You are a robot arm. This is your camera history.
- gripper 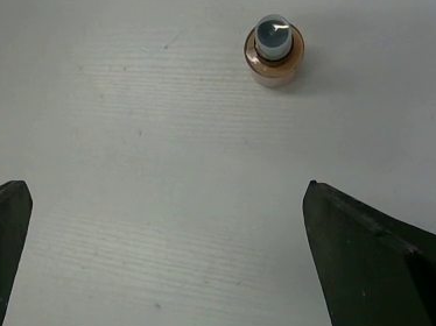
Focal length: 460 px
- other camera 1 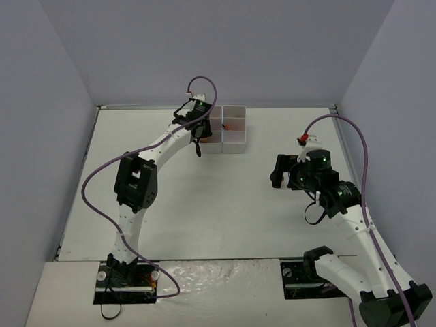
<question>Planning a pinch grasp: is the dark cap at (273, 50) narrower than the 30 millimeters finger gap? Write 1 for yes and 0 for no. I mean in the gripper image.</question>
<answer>1</answer>
